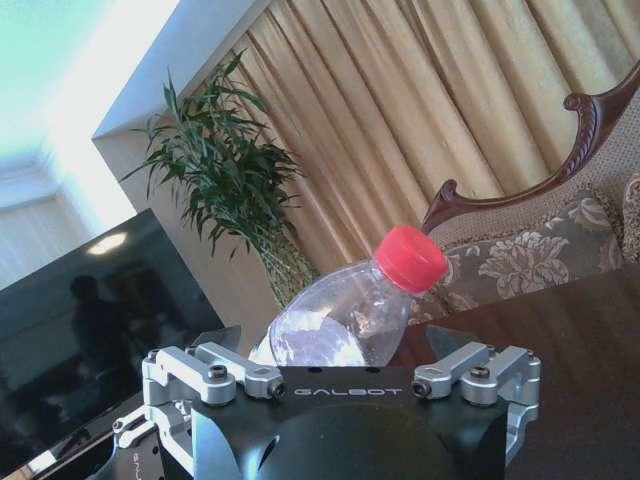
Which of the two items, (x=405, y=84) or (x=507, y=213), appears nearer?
(x=507, y=213)

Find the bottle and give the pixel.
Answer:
[344, 315]

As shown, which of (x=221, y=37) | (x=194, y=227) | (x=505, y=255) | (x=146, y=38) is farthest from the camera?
(x=194, y=227)

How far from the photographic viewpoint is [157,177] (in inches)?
112.26

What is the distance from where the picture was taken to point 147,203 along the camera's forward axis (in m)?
2.72

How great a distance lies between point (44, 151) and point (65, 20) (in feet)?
4.01

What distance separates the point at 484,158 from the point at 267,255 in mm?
1319

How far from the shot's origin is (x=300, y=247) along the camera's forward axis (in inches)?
117.76

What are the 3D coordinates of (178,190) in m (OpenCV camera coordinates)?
(-1.019, -0.386, 2.910)

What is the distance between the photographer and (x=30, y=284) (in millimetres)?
2186

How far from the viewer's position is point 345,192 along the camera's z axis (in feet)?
8.76

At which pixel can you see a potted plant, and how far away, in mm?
(225,181), 2143 mm

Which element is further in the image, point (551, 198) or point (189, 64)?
point (189, 64)

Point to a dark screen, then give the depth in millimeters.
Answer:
(90, 320), 2251 millimeters

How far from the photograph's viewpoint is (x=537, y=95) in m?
1.93

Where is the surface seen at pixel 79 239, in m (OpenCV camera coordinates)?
(-1.696, -0.020, 2.794)

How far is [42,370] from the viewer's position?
2.12m

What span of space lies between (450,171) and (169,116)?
2013 mm

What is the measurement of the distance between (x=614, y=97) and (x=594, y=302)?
4.226 ft

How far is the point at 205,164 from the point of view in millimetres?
2129
